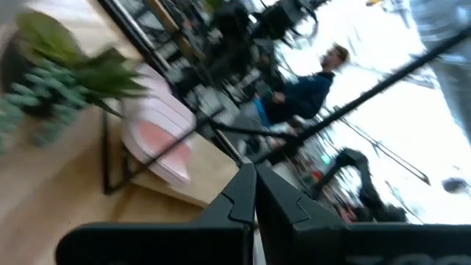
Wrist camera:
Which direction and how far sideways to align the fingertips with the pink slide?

Left: 113 mm.

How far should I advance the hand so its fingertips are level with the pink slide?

205 mm.

